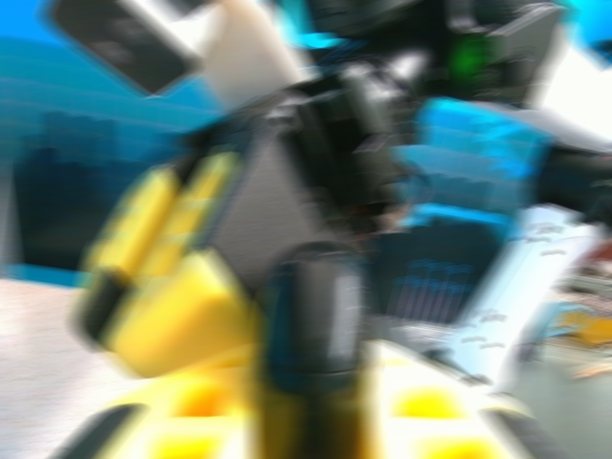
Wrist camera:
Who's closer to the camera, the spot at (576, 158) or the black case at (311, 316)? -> the black case at (311, 316)
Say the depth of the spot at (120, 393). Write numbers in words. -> forty-eight centimetres
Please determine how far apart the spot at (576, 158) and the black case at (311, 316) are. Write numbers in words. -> forty-one centimetres
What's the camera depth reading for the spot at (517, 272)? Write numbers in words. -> thirty-seven centimetres
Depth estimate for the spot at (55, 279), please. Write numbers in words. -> seventy-two centimetres
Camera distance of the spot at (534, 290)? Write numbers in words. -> thirty-seven centimetres
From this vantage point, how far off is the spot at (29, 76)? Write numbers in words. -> sixty-one centimetres
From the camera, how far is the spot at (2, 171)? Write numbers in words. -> sixty-seven centimetres
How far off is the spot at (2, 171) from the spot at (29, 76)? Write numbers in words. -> nineteen centimetres
